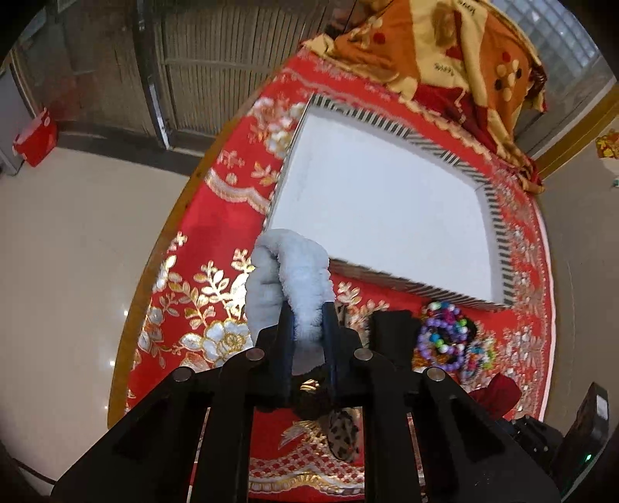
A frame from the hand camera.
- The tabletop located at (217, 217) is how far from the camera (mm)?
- 217 mm.
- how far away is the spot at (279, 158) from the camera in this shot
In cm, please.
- 26.4 cm.
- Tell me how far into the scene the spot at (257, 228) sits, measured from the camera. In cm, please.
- 22.9 cm.
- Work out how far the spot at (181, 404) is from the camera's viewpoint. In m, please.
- 0.052 m.
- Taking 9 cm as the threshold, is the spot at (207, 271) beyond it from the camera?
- Yes.
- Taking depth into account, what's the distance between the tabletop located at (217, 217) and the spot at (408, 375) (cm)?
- 20.5 cm.
